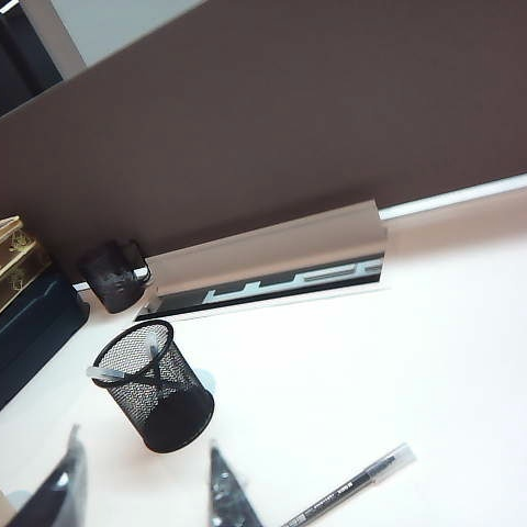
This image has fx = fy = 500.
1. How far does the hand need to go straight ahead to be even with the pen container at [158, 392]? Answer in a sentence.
The forward distance from the fingertips along the gripper's pointing direction to the pen container is 10.7 inches.
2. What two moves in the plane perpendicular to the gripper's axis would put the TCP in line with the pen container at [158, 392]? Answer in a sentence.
The in-plane displacement from the gripper axis to the pen container at [158, 392] amounts to 1.1 inches left and 10.5 inches down.
